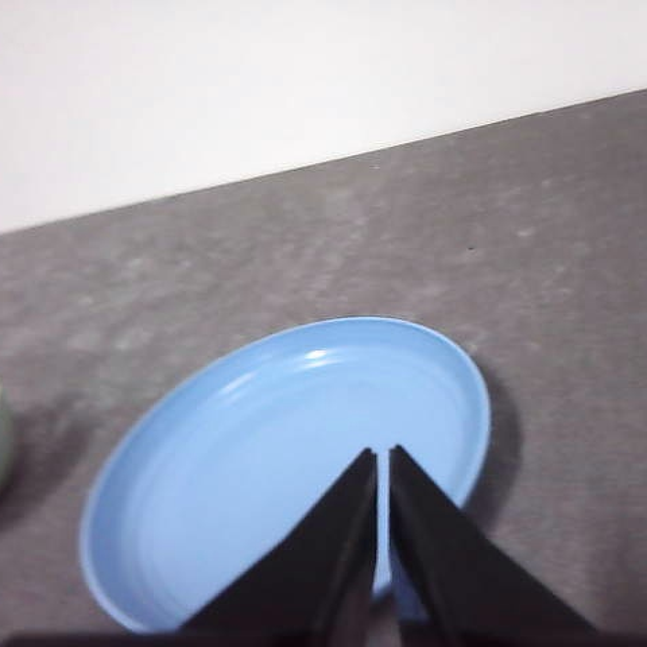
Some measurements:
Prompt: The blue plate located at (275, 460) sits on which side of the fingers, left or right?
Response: left

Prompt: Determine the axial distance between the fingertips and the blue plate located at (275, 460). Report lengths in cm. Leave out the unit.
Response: 16.9

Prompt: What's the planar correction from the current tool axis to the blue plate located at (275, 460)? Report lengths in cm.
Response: 5.6 to the left, 11.3 down

